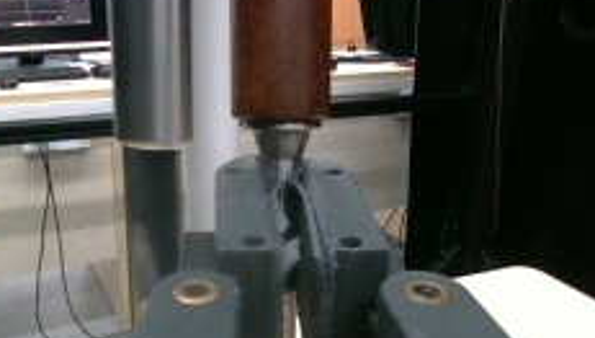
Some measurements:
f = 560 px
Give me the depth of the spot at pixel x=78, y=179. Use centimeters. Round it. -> 139
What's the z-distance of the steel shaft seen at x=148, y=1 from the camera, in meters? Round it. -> 0.12
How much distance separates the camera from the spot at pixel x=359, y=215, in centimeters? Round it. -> 9
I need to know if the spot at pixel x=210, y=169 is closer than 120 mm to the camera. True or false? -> False
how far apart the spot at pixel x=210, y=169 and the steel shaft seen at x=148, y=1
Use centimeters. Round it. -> 7
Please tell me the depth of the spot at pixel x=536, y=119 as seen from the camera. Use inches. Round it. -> 58
